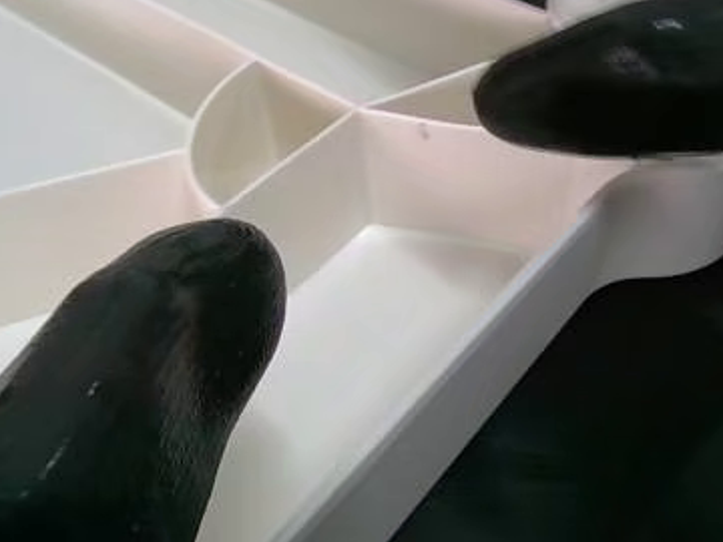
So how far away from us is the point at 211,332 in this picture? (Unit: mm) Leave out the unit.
80
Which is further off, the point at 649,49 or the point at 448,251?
point at 448,251
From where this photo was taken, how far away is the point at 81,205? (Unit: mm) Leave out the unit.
165
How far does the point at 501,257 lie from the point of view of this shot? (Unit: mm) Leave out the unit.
174
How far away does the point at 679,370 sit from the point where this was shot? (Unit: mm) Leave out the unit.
155
